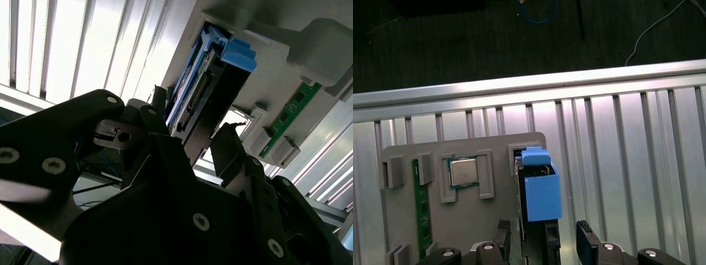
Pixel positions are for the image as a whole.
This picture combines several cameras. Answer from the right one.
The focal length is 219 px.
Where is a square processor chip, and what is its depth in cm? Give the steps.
Location: (464, 171)
Opposite edges: (461, 157), (464, 186)
Size in the image = √((464 − 461)² + (186 − 157)²) = 29 px
Real size ≈ 3.6 cm
Distance = focal length × real size / size in the image = 219 × 3.6 / 29 = 27.2 cm
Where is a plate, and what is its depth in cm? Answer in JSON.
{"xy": [464, 221], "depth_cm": 27.3}
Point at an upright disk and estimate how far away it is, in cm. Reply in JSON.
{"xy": [540, 193], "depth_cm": 12.8}
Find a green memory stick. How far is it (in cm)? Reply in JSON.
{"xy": [422, 205], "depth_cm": 25.5}
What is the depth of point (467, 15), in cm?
111.7
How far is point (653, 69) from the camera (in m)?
0.30
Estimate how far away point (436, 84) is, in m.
1.10
